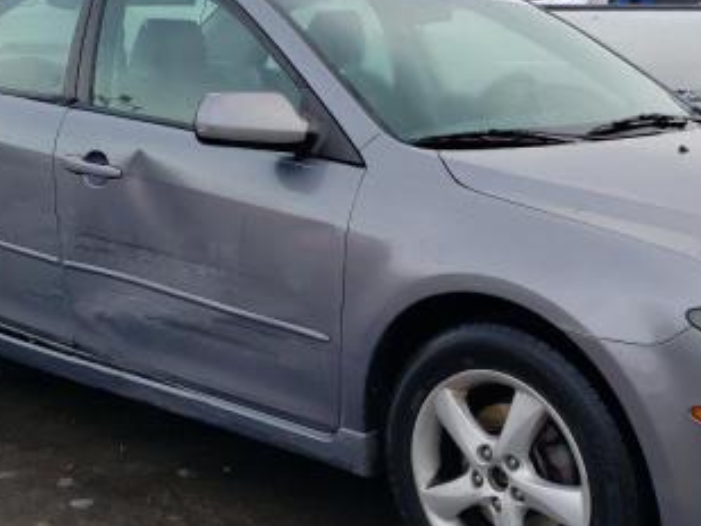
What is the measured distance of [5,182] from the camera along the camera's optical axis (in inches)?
162

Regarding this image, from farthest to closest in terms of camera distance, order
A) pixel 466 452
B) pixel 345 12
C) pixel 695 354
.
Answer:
1. pixel 345 12
2. pixel 466 452
3. pixel 695 354

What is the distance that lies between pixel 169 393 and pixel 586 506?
1.48 meters

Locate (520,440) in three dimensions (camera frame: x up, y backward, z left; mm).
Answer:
(-432, -2791, -412)

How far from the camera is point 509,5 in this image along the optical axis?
4.21m

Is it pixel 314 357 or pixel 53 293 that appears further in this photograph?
pixel 53 293

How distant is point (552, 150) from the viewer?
315 cm

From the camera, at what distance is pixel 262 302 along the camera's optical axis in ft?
10.7

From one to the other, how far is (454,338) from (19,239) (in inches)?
73.0

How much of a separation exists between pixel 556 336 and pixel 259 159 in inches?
41.4

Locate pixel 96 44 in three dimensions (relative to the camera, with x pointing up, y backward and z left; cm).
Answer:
(71, -398, 82)

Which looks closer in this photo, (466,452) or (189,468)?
(466,452)

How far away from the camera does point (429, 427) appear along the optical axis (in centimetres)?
300

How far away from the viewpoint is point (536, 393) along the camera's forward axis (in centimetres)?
273

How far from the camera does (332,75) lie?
3297mm

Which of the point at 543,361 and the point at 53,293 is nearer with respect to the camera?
the point at 543,361

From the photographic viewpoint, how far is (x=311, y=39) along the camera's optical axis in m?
3.40

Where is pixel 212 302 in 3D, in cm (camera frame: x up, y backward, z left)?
(-12, -341, 39)

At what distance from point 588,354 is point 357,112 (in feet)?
3.33

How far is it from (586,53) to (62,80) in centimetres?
178

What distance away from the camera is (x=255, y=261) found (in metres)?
3.27

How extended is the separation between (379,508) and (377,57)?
4.51ft

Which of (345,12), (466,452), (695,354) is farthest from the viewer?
(345,12)
